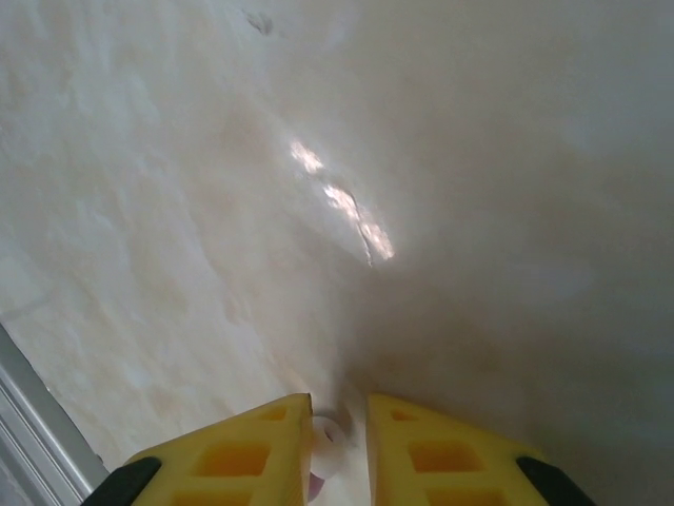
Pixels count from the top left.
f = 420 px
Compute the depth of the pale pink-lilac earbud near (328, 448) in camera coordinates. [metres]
Seen from the camera, the pale pink-lilac earbud near (328, 448) lies at a depth of 0.100 metres.

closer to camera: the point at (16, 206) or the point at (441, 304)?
Between the point at (16, 206) and the point at (441, 304), the one closer to the camera is the point at (441, 304).

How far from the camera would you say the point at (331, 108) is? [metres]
The point at (331, 108) has a depth from the camera of 0.077 metres.

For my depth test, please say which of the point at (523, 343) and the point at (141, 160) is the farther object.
Of the point at (523, 343) and the point at (141, 160), the one with the larger depth is the point at (141, 160).

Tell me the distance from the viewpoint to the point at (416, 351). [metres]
Along the camera's viewing axis, the point at (416, 351) is 0.083 metres out.

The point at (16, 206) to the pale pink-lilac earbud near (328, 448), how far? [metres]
The segment joining the point at (16, 206) and the pale pink-lilac earbud near (328, 448) has a length of 0.133 metres.

